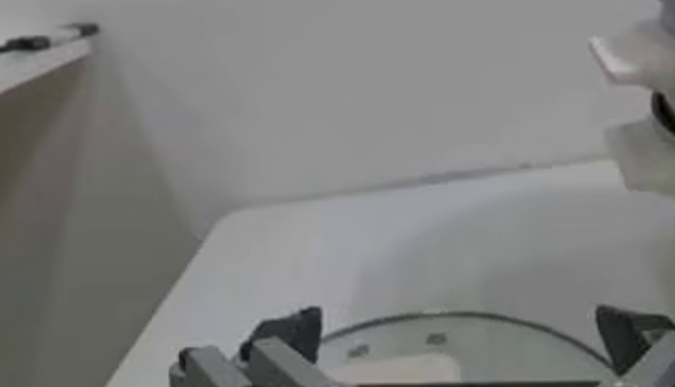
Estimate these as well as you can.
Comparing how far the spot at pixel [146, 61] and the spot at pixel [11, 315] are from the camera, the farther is the spot at pixel [11, 315].
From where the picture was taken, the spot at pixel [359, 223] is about 0.667 metres away.
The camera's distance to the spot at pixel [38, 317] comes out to 0.880 metres.
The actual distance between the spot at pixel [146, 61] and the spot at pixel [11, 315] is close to 0.376 metres.
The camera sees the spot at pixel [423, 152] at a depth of 0.717 metres.
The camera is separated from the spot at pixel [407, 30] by 0.670 metres.
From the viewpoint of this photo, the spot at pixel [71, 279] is 0.851 metres away.
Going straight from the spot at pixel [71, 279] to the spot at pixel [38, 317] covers 0.074 metres.
